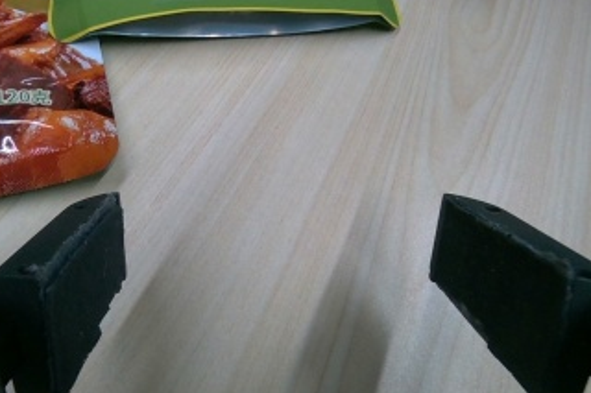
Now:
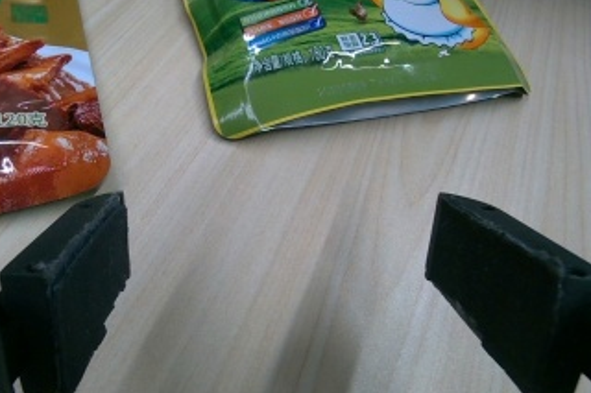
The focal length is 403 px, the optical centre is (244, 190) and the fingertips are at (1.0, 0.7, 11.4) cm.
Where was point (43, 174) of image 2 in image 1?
[47, 155]
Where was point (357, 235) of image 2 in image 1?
[383, 225]
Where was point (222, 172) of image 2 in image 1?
[238, 156]
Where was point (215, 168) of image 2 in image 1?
[230, 152]
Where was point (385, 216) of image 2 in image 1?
[413, 206]
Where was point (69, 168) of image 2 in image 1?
[74, 150]
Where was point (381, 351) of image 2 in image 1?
[411, 351]
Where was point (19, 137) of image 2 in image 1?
[21, 115]
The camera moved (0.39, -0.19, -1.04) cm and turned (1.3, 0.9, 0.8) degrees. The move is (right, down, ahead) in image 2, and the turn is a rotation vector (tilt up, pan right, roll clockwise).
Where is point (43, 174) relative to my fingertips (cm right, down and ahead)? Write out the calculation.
Match in image 1: (47, 155)
Lens distortion: small
Without the rotation = (47, 155) rotated by (-1.3, -0.9, -0.8) degrees = (39, 167)
Shift in y = 167 − 174 = -7 px, too small to triangulate
Depth ≈ 13.6 cm
Right of the camera = (x − centre x) × depth ÷ focal length = (43 − 244) × 13.6 ÷ 403 = -6.8 cm
Down from the camera = (y − centre y) × depth ÷ focal length = (174 − 190) × 13.6 ÷ 403 = -0.5 cm
From the fingertips = (right, down, depth) − fingertips = (-6.8, -0.5, 13.6) − (1.0, 0.7, 11.4) = (-7.8, -1.2, 2.2) cm
Would the fingertips close on that exact spot? no
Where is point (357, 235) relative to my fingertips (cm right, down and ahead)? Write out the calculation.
Match in image 1: (383, 225)
Lens distortion: small
Without the rotation = (383, 225) rotated by (-1.3, -0.9, -0.8) degrees = (377, 232)
Shift in x = 377 − 357 = 20 px
Pixels from centre = 377 − 244 = 133 px
Depth = (focal length × move right − pixels from centre × move ahead) ÷ shift = (403 × 0.39 − 133 × (-1.04)) ÷ 20 = (157.17 − (-138.32)) ÷ 20 = 295.49 ÷ 20 = 14.8 cm
Right of the camera = (x − centre x) × depth ÷ focal length = (357 − 244) × 14.8 ÷ 403 = 4.1 cm
Down from the camera = (y − centre y) × depth ÷ focal length = (235 − 190) × 14.8 ÷ 403 = 1.7 cm
From the fingertips = (right, down, depth) − fingertips = (4.1, 1.7, 14.8) − (1.0, 0.7, 11.4) = (3.1, 1.0, 3.4) cm
Would the fingertips close on that exact spot? no
